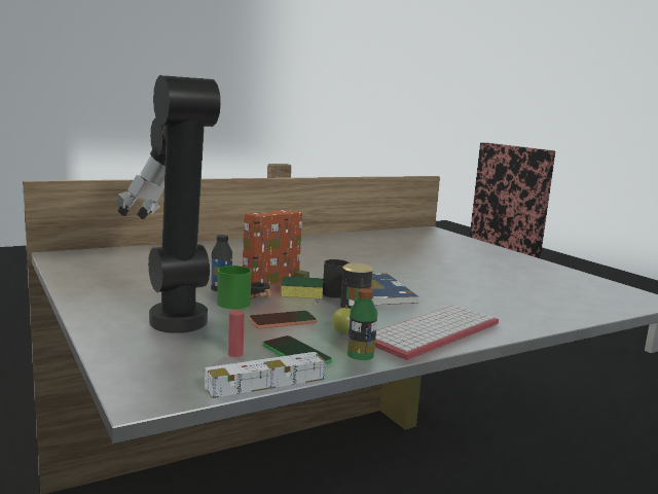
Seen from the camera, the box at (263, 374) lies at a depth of 1.1 m.
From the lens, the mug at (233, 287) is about 1.5 m away.
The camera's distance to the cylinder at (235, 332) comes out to 1.2 m.
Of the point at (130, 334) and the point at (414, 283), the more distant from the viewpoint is the point at (414, 283).
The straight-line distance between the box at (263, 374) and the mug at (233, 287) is 0.4 m.
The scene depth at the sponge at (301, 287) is 1.6 m.
